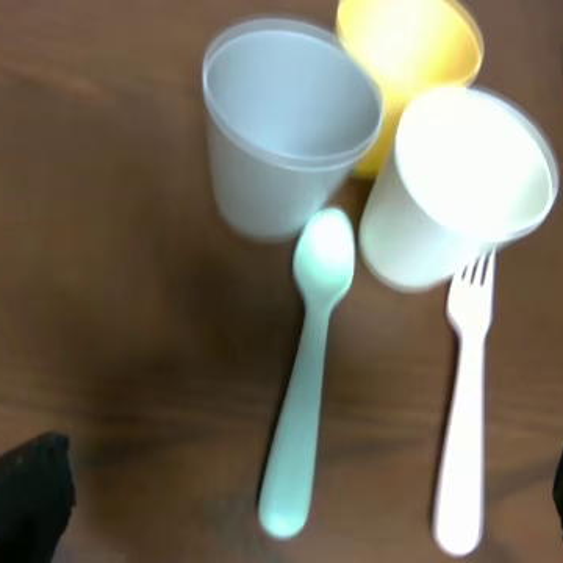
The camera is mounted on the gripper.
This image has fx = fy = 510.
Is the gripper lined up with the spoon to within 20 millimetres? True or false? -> False
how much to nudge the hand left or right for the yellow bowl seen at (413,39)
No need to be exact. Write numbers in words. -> Right fifty-nine millimetres
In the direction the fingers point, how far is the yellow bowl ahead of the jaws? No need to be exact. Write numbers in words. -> Two hundred thirty-seven millimetres
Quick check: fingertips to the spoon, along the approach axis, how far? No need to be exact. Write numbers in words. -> One hundred eighty-two millimetres
